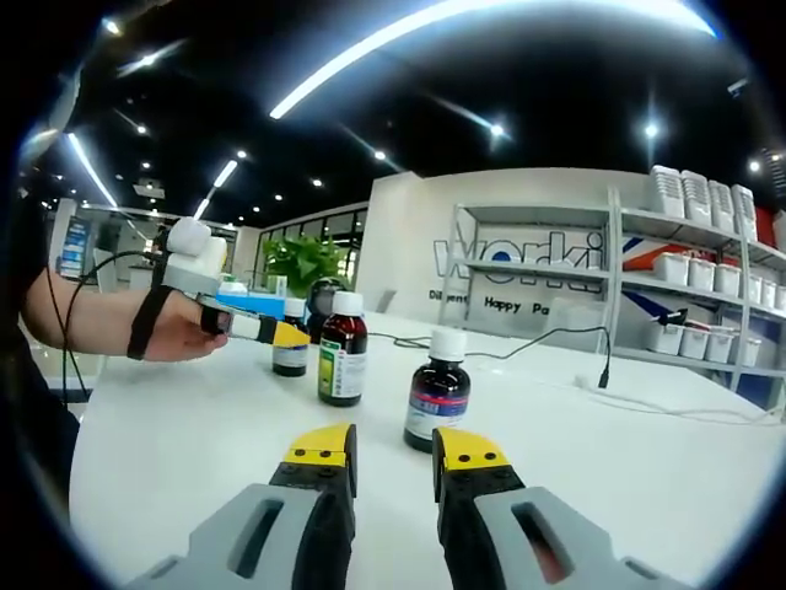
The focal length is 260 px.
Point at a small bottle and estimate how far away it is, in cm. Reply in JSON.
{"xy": [440, 381], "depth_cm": 18.6}
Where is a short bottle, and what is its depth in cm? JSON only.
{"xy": [290, 361], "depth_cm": 30.3}
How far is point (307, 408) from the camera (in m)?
0.235
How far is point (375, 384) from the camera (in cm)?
33.8
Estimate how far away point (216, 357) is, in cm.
31.5
